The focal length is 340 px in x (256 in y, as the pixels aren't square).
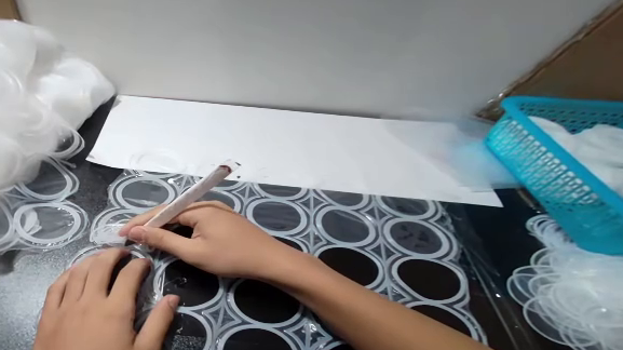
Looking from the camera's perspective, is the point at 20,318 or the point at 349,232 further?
the point at 349,232

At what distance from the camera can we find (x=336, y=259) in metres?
0.358

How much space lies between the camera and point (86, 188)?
1.031 feet

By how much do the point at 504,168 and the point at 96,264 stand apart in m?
0.514

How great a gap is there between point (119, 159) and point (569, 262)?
1.533 feet

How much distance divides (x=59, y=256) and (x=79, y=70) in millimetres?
323

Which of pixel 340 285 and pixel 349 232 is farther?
pixel 349 232

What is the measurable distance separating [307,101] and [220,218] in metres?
0.348

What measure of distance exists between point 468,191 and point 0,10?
1.976 feet

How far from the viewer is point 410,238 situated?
0.413m

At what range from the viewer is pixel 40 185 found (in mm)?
285

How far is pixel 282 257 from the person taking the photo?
258mm

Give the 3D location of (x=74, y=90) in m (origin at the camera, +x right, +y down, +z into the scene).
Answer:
(-0.264, -0.144, 0.366)

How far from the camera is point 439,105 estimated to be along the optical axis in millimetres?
610

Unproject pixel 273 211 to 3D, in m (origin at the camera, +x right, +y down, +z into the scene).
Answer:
(-0.035, 0.049, 0.378)

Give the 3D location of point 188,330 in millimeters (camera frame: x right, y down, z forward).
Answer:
(-85, 163, 237)

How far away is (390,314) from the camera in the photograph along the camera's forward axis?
24.7 centimetres

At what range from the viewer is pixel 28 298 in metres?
0.198

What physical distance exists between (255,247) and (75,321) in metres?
0.151

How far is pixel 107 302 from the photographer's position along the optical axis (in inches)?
7.54
